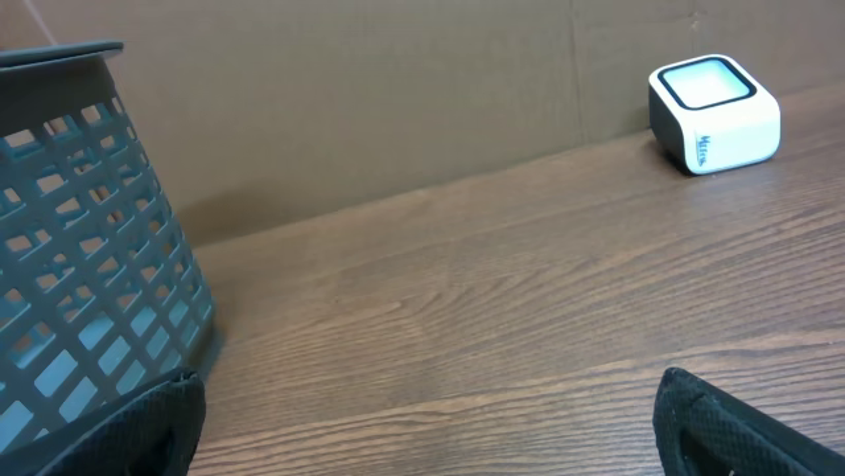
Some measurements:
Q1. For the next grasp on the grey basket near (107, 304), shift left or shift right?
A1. Left.

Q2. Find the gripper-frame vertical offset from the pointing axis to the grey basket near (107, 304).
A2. 9.4 centimetres down.

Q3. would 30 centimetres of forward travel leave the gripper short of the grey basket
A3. No.

